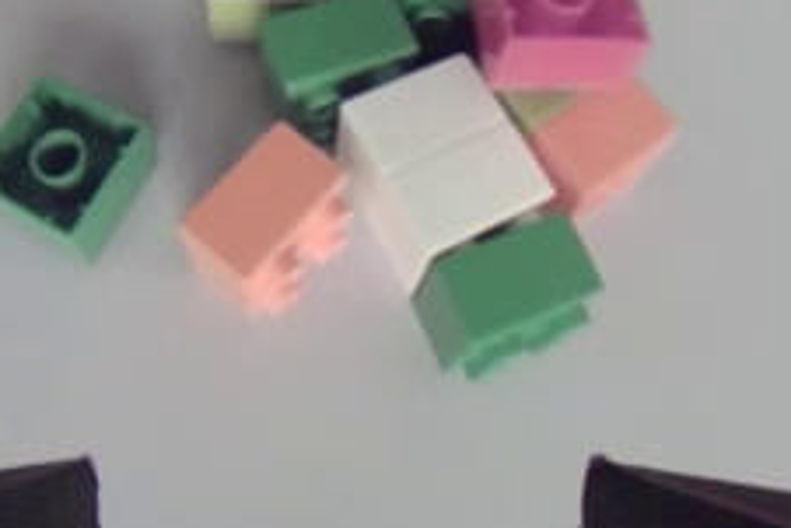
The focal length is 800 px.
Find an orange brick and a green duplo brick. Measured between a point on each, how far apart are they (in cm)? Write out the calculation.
Orange brick: at (267, 222), depth: about 15.8 cm
Green duplo brick: at (337, 47), depth: about 17.1 cm
Difference in the image plane: about 4.2 cm
Depth difference = 17.1 - 15.8 = 1.3 cm
Distance = sqrt(difference in the image plane^2 + depth difference^2) = sqrt(4.2^2 + 1.3^2) = 4.4 cm
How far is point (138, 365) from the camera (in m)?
0.179
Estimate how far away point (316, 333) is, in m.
0.184
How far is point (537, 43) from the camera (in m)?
0.149
